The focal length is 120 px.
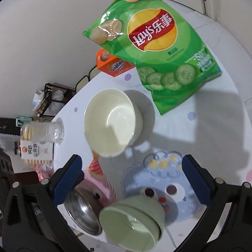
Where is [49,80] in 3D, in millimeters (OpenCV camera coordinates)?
(-690, -394, 846)

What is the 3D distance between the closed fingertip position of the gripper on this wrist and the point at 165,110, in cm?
9.4

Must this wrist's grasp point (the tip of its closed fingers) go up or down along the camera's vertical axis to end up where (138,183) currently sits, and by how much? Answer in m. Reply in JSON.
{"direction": "down", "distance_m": 0.083}

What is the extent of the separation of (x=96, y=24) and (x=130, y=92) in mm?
145

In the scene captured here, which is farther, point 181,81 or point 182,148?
point 182,148

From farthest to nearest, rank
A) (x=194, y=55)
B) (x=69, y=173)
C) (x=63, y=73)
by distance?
(x=63, y=73) > (x=194, y=55) > (x=69, y=173)

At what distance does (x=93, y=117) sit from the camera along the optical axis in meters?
0.228

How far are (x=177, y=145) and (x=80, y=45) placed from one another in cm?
86.8

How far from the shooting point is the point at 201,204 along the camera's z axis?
0.147 meters

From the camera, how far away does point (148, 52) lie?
119mm

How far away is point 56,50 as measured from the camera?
60.1cm

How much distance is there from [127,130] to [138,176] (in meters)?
0.094

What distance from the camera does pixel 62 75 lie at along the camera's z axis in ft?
2.866

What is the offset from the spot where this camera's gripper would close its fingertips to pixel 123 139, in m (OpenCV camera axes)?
(-0.013, -0.005, 0.107)

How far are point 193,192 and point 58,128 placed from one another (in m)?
0.411

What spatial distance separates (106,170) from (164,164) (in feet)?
0.448

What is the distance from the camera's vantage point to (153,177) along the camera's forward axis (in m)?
0.201

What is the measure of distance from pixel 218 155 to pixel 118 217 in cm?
21.3

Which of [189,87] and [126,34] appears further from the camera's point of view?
[189,87]

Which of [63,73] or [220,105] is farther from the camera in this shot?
[63,73]

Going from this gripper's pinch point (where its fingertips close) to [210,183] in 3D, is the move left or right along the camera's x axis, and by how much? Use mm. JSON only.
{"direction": "right", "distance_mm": 47}

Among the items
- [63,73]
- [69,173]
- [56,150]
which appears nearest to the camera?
[69,173]

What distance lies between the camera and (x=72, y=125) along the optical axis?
0.339 m

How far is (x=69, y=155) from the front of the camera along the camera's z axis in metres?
0.349

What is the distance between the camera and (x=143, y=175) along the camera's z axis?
212 millimetres

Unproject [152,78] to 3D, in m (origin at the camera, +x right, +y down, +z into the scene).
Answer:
(0.034, -0.061, 0.140)

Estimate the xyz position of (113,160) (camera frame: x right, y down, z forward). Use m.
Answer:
(-0.028, 0.074, 0.251)
